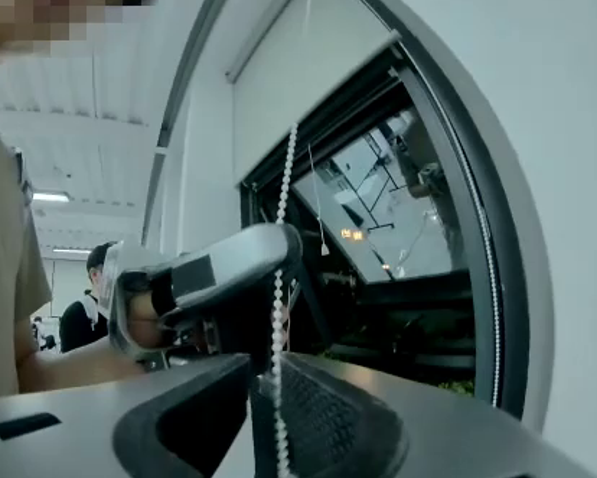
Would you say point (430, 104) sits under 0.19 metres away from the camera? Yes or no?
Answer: no
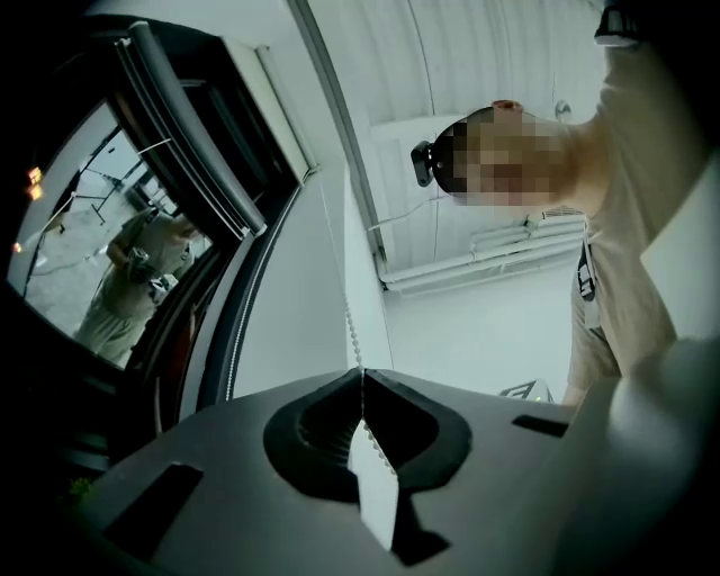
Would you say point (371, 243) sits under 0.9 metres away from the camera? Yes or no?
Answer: no
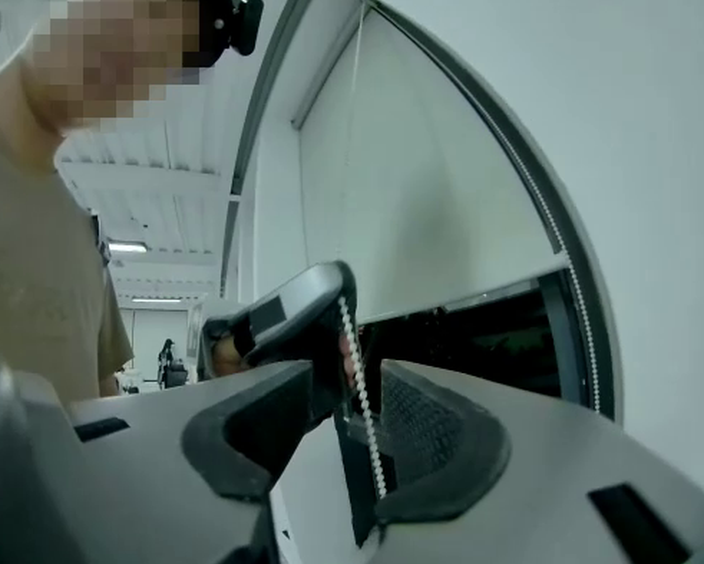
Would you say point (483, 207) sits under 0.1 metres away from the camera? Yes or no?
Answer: no
